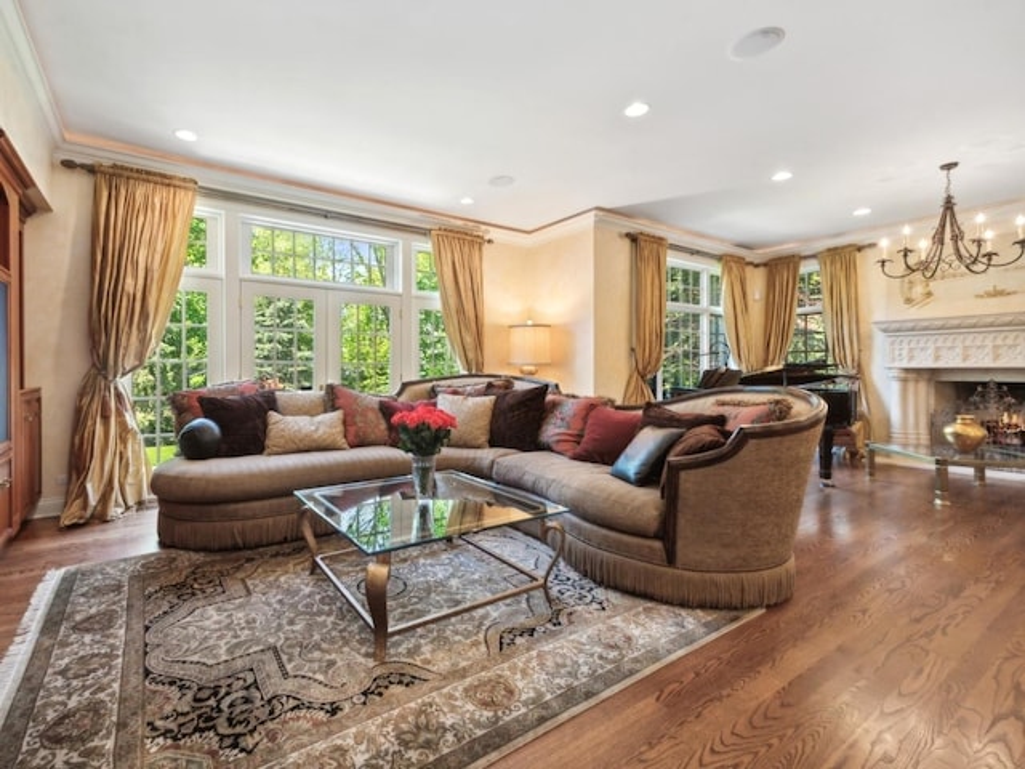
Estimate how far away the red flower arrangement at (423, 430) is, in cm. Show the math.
Edge pixels: (390, 423), (456, 423)
True size ≈ 31.5 cm
Size in the image = 456 − 390 = 66 px
Focal length ≈ 510 px
Distance = focal length × true size / size in the image = 510 × 31.5 / 66 = 243.4 cm
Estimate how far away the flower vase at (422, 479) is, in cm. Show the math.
Edge pixels: (423, 455), (423, 499)
True size ≈ 21.8 cm
Size in the image = 499 − 455 = 44 px
Distance = focal length × true size / size in the image = 510 × 21.8 / 44 = 252.7 cm
